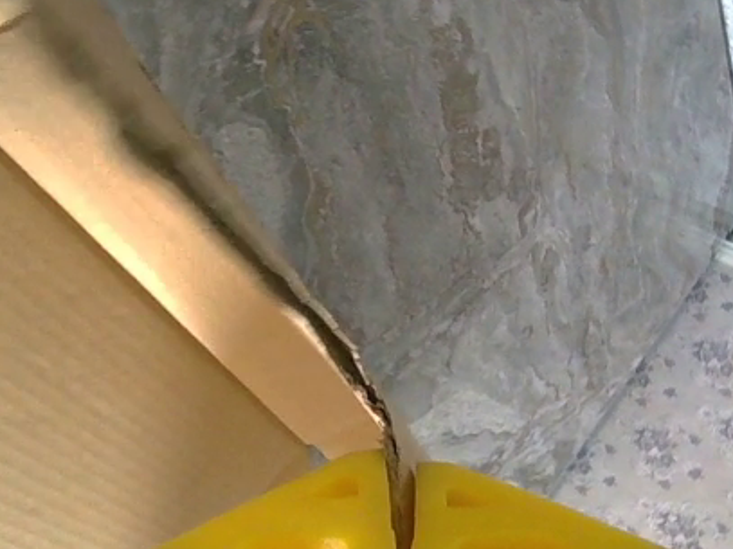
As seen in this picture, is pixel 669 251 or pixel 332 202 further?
pixel 669 251

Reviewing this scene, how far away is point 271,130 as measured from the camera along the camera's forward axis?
0.944ft

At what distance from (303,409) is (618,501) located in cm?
52.4

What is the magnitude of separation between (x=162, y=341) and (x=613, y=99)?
32.0cm

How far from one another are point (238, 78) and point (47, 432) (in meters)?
0.152

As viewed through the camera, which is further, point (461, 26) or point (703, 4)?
point (703, 4)

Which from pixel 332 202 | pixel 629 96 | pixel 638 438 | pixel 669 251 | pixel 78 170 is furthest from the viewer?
pixel 638 438

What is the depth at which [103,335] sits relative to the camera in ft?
0.884

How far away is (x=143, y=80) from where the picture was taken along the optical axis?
23.9 centimetres

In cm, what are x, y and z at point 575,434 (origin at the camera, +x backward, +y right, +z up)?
(-66.5, 19.6, -15.0)

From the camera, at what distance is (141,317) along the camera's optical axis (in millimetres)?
276

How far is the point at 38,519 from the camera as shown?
290 mm

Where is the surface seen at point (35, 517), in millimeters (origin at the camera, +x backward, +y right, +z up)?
(-289, -131, -96)

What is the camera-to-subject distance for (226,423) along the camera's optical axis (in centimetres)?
33.0

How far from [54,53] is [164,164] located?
0.052m

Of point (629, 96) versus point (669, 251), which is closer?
point (629, 96)

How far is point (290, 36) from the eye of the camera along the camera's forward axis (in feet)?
0.894

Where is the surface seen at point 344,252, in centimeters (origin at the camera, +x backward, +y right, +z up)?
(-34.9, -1.0, 1.1)

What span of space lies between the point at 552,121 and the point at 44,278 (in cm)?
29.1

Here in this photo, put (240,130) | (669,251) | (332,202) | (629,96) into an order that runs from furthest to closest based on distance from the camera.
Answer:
(669,251)
(629,96)
(332,202)
(240,130)

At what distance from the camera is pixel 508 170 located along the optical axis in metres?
0.405

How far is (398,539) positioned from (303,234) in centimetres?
26.2

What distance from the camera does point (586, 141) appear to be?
1.465ft
